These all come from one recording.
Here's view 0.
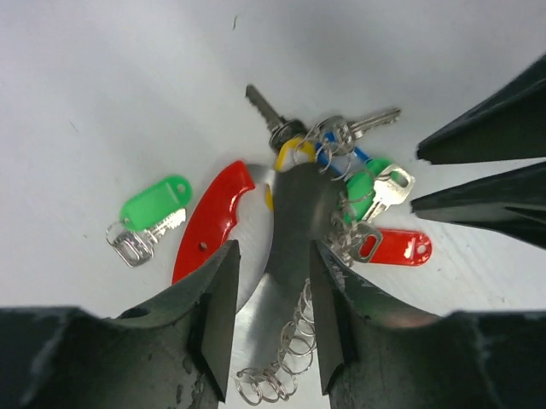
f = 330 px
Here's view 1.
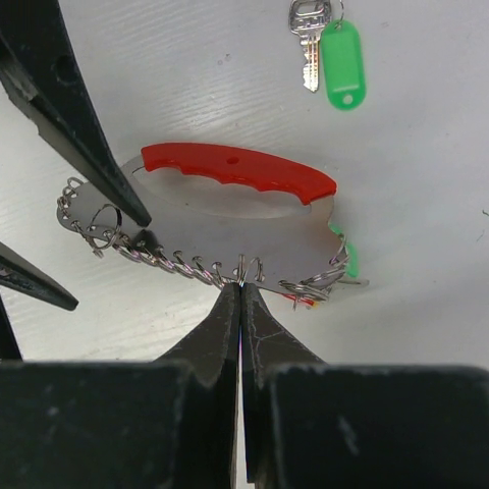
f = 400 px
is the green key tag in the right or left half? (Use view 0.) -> left
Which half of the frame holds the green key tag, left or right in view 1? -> right
